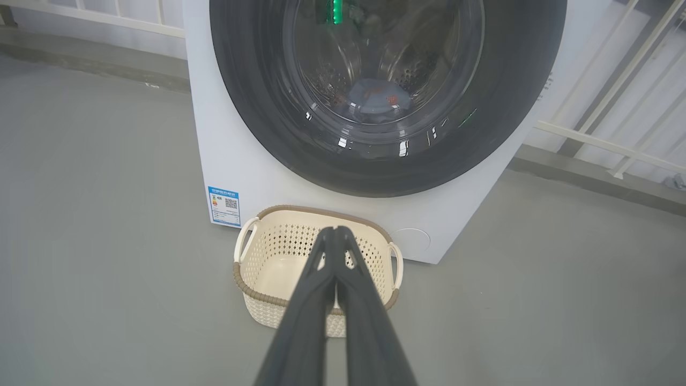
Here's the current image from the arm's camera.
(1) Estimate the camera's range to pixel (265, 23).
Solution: Estimated at 13.4 inches.
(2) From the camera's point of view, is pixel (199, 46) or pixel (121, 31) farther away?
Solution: Pixel (121, 31), I'd say.
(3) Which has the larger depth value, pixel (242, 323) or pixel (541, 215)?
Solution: Pixel (541, 215) is further away.
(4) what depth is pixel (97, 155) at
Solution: Roughly 26.0 inches from the viewpoint.
